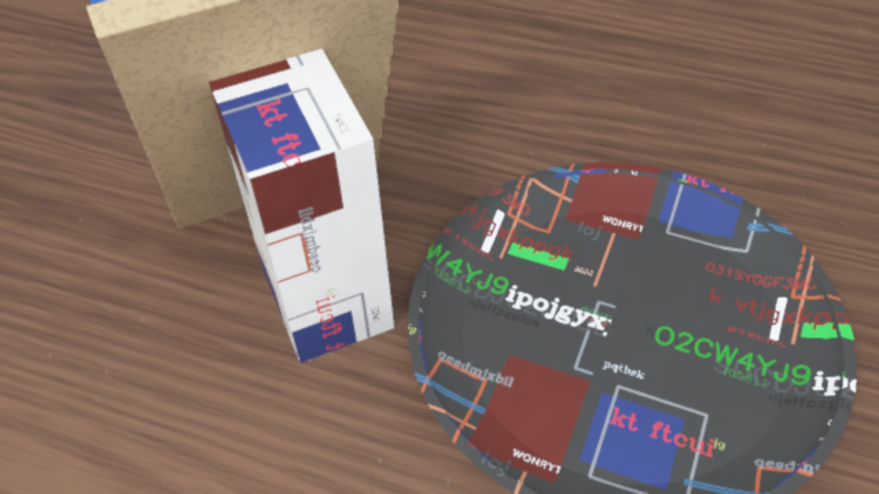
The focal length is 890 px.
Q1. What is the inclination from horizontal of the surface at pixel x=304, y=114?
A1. 0 deg

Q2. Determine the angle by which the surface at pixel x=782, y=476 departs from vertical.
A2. 55 deg

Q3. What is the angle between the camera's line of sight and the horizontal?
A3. 51 deg

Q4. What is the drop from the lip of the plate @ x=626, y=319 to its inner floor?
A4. 0.4 inches

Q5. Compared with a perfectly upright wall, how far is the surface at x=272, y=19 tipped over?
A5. 21 deg

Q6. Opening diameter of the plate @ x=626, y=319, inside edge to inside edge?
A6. 6.9 inches

